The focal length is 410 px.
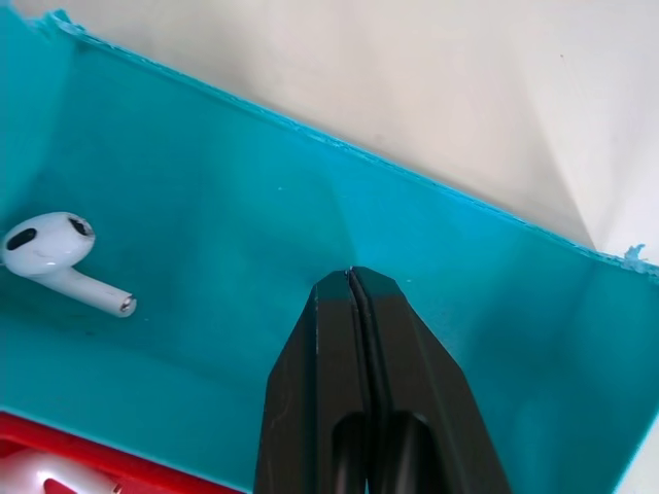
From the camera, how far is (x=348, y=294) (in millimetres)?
78

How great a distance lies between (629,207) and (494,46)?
0.203 feet

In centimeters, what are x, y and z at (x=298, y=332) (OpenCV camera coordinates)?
(-0.4, 1.5, 7.0)

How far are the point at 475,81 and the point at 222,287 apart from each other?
9.0 cm

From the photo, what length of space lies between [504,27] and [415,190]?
52 mm

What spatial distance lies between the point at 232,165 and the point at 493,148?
73 mm

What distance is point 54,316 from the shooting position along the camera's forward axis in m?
0.106

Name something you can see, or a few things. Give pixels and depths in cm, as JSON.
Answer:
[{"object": "earbuds", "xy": [57, 252], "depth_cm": 9.9}]

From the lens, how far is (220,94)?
10.9 cm

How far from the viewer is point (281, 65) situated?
109 mm

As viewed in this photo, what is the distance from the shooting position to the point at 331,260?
0.111 m

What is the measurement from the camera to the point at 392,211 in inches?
4.56

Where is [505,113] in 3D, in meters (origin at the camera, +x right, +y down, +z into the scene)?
(0.052, -0.038, 0.115)

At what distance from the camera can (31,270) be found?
98 millimetres

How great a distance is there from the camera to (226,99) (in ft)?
0.356
